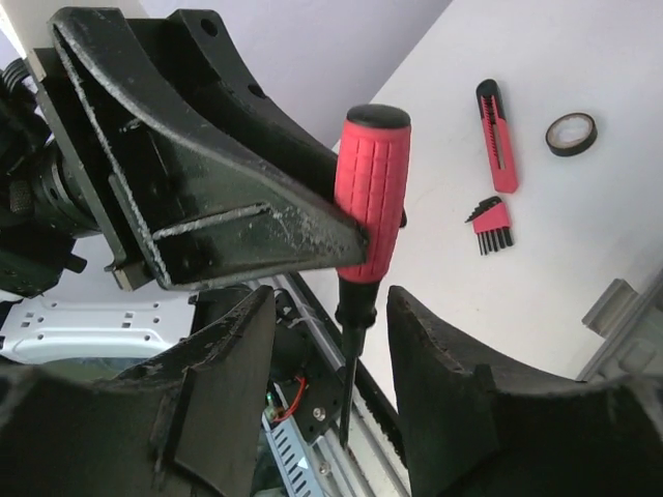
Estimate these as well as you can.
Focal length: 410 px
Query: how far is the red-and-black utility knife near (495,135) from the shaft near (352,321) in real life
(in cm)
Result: around 38 centimetres
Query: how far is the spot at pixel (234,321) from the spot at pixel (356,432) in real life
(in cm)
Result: around 35 centimetres
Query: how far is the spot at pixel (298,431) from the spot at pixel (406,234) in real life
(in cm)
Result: around 25 centimetres
